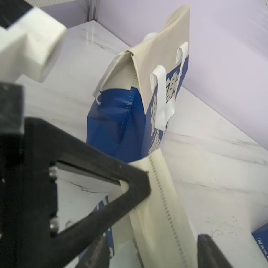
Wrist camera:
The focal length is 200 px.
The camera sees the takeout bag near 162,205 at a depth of 13 cm.
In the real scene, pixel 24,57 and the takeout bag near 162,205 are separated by 12 cm, point to point.
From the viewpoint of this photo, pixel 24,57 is 12 cm away.
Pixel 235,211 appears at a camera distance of 43 cm.
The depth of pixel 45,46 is 12 cm.
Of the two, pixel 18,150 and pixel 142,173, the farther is pixel 142,173.
